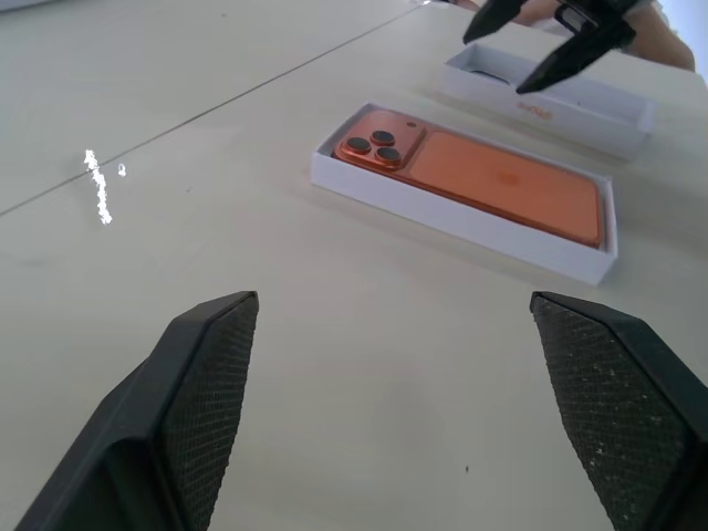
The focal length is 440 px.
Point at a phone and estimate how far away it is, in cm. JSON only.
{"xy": [524, 190], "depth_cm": 25.5}
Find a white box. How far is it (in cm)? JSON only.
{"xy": [595, 115], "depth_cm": 36.1}
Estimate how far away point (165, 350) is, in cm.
6.9
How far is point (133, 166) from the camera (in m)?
0.25
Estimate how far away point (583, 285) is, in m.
0.23
